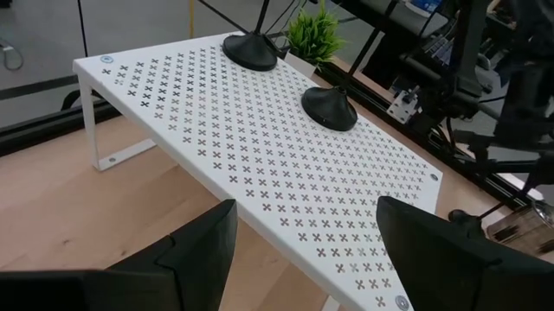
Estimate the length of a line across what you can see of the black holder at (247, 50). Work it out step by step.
Physical size ≈ 4.9 cm
Opposite edges: (223, 41), (264, 35)
Size in pixels = √((264 - 223)² + (41 - 35)²) = 41 px
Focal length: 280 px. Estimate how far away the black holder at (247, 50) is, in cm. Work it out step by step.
Depth = focal length · physical size / size in pixels = 280 · 4.9 / 41 = 33.5 cm
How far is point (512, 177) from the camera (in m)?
0.69
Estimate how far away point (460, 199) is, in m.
0.56
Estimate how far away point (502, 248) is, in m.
0.06
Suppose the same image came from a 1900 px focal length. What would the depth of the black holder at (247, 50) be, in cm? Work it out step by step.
Depth = focal length · physical size / size in pixels = 1900 · 4.9 / 41 = 227.1 cm
